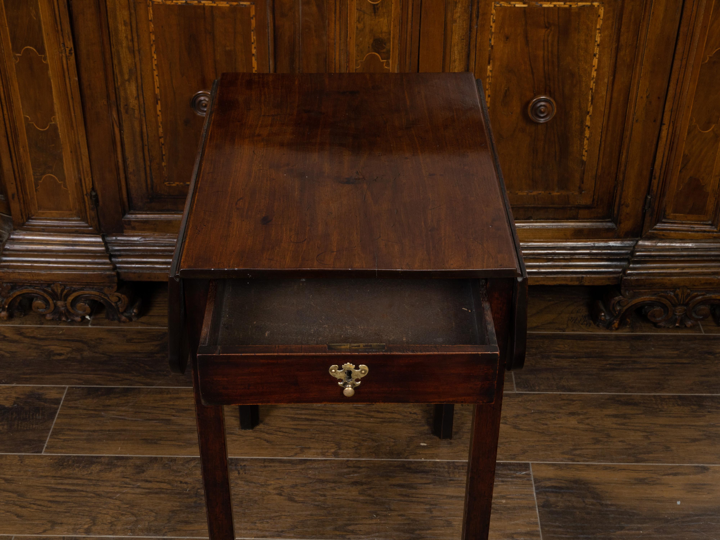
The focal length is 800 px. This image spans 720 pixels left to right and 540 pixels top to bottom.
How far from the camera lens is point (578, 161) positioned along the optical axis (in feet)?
7.39

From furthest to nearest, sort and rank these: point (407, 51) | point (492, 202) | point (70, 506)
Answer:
point (407, 51), point (70, 506), point (492, 202)

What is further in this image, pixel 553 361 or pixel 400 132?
pixel 553 361

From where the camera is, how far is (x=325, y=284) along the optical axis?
142 cm

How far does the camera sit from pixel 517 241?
1337 millimetres

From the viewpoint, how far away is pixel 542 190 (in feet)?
7.52

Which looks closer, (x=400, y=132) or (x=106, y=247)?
(x=400, y=132)

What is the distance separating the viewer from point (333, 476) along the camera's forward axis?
188 cm

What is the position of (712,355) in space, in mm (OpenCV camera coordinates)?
(1010, 246, 2297)

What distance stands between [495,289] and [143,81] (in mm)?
1261

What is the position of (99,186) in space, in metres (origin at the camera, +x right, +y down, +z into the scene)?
(-0.74, -0.24, 2.26)

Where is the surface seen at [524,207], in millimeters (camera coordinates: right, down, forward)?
(475, -180, 2314)

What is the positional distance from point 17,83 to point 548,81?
55.5 inches

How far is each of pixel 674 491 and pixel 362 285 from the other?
3.17 ft

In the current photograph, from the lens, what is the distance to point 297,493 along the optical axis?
184 centimetres

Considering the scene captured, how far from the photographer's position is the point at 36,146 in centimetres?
222

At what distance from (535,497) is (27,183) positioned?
160 centimetres

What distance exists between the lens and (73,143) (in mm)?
2201

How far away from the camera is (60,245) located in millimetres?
2326

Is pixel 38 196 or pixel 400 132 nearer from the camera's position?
pixel 400 132

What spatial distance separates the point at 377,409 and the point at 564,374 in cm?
54

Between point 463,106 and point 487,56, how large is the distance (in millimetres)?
491

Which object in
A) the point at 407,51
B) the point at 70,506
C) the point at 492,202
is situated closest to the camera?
the point at 492,202
